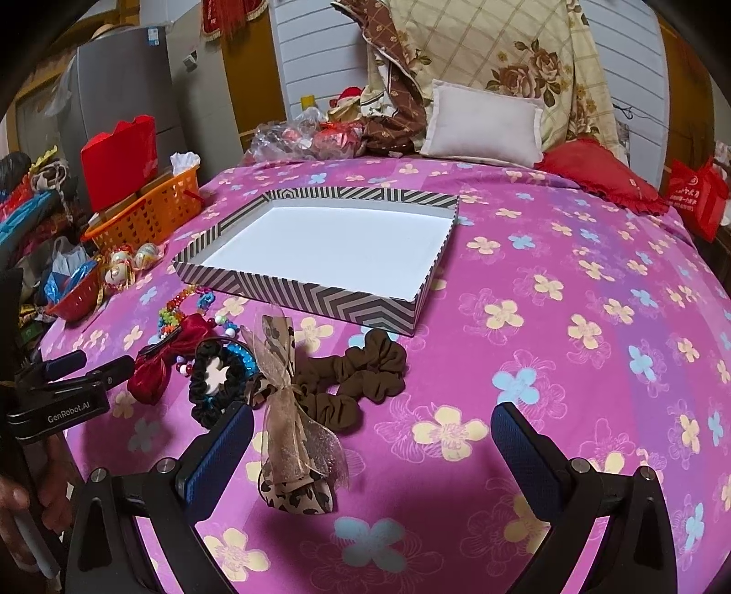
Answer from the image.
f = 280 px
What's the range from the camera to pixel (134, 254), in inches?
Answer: 15.7 inches.
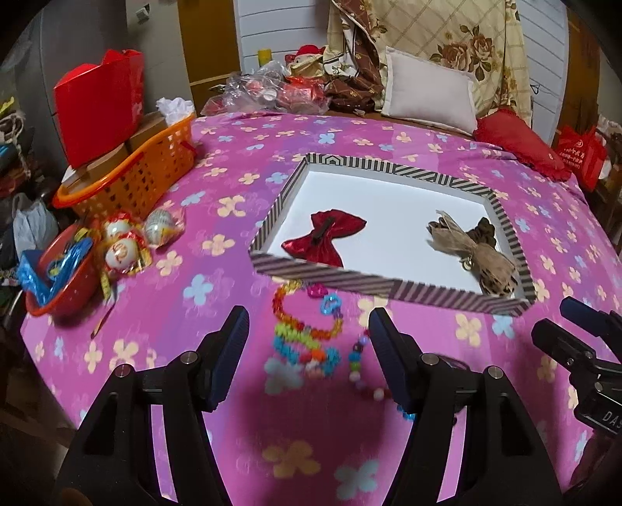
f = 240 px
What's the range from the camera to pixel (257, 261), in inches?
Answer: 9.7 inches.
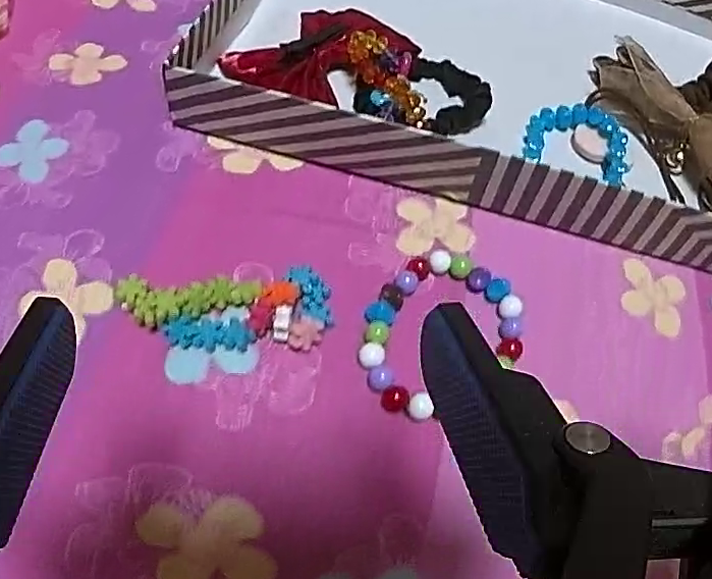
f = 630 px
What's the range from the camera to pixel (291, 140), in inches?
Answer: 10.8 inches.
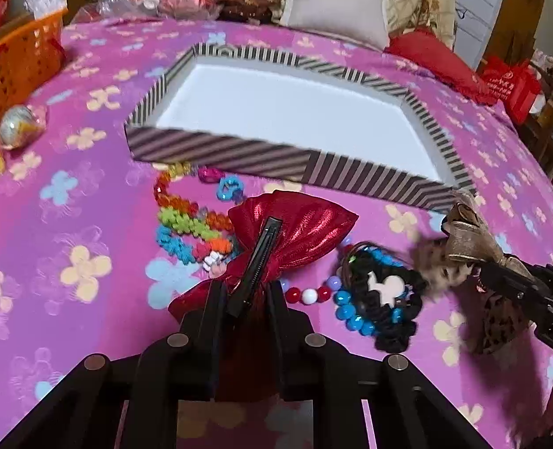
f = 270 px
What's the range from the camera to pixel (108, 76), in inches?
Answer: 12.0 inches.
